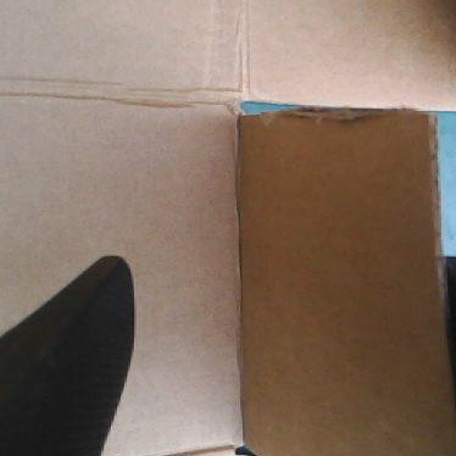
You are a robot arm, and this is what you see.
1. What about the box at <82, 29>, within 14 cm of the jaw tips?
Yes
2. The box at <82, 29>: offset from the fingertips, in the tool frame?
5.4 cm left, 4.3 cm up and 6.5 cm forward
